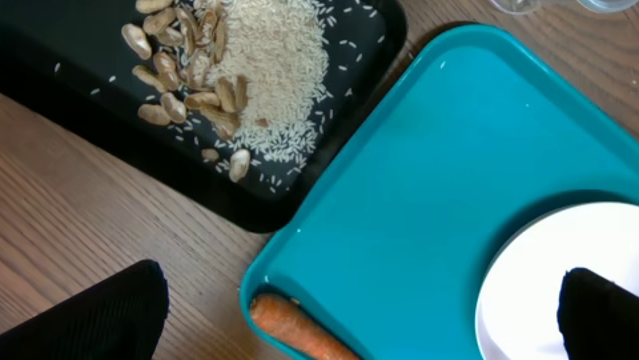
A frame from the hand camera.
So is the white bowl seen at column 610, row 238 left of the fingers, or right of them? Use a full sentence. Aligning the TCP with the white bowl seen at column 610, row 238 requires a shift to the right.
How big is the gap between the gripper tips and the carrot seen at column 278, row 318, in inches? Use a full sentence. Measured at the fingertips, my distance to the carrot seen at column 278, row 318 is 10.6 inches.
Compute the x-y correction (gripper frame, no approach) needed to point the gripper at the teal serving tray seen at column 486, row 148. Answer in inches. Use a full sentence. The in-plane displacement from the gripper axis to the teal serving tray seen at column 486, row 148 amounts to 3.7 inches right and 3.4 inches down.
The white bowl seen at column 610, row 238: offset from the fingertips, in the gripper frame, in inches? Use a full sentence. Using the gripper's own axes, the move from the fingertips to the white bowl seen at column 610, row 238 is 7.8 inches right, 6.2 inches down and 8.1 inches forward.
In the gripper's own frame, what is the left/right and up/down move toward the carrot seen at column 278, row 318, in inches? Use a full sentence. The alignment correction needed for the carrot seen at column 278, row 318 in the gripper's frame is 2.6 inches left and 8.0 inches down.
